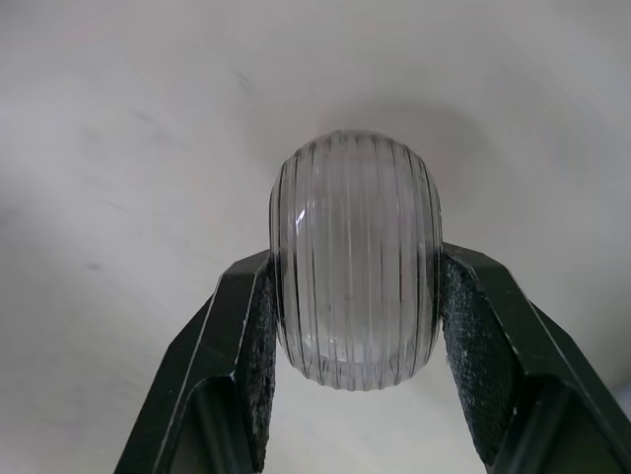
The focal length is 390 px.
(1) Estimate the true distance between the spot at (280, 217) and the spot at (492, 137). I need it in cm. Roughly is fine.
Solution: About 8 centimeters.
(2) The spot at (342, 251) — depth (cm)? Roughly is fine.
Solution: About 9 centimeters.
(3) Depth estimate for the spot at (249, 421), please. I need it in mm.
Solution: About 66 millimeters.
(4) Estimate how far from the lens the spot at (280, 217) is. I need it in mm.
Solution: About 92 millimeters.
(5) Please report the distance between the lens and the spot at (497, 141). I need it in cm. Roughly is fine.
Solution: About 13 centimeters.
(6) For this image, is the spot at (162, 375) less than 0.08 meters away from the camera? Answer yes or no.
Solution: Yes.
